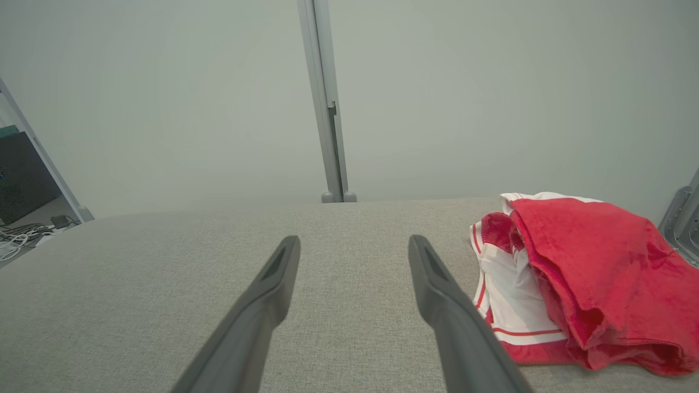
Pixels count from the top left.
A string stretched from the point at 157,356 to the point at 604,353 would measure 394 millimetres.
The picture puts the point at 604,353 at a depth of 198 millimetres.
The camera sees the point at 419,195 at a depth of 832 millimetres.
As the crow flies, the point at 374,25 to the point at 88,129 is 943 millimetres.
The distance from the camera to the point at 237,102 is 752 millimetres.
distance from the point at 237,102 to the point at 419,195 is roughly 592 millimetres
